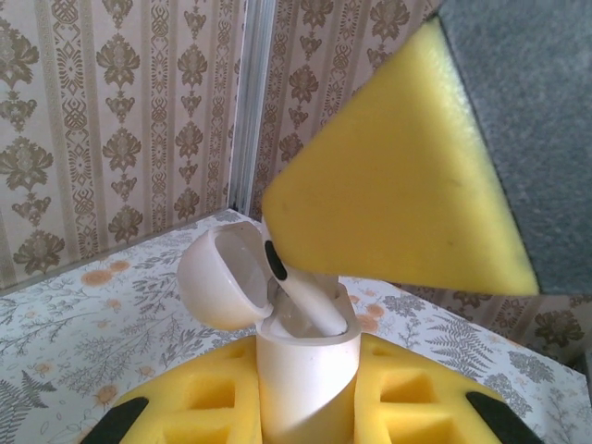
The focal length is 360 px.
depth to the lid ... 6.4cm
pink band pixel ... Not found
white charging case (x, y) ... (305, 369)
